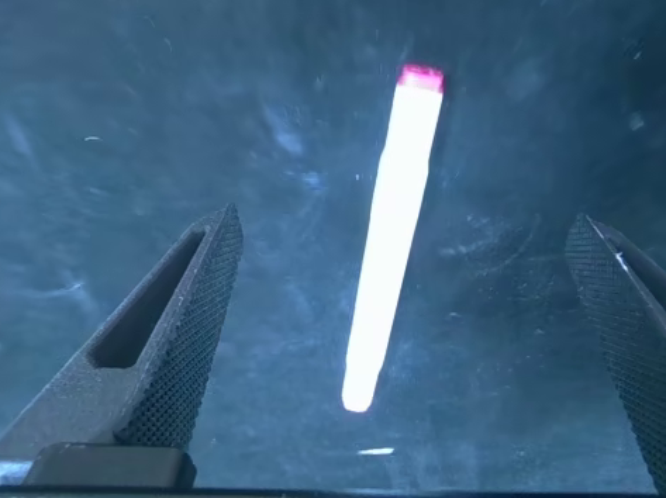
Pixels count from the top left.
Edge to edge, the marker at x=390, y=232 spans 1.7 centimetres.
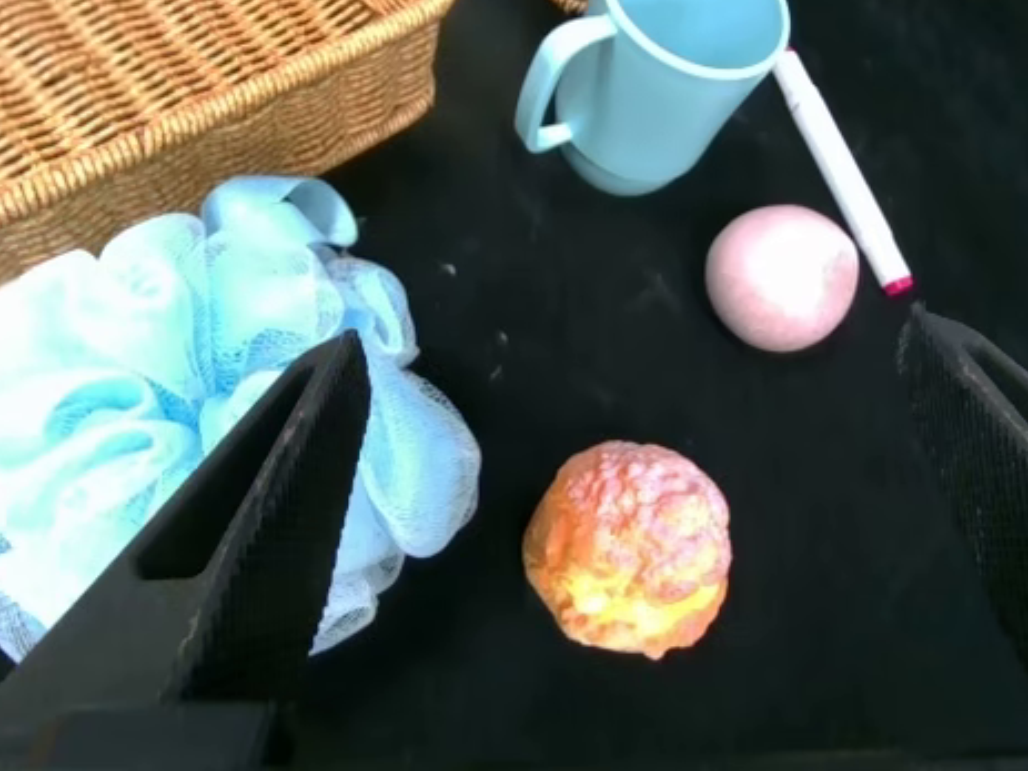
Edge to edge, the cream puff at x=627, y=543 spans 7.3 centimetres.
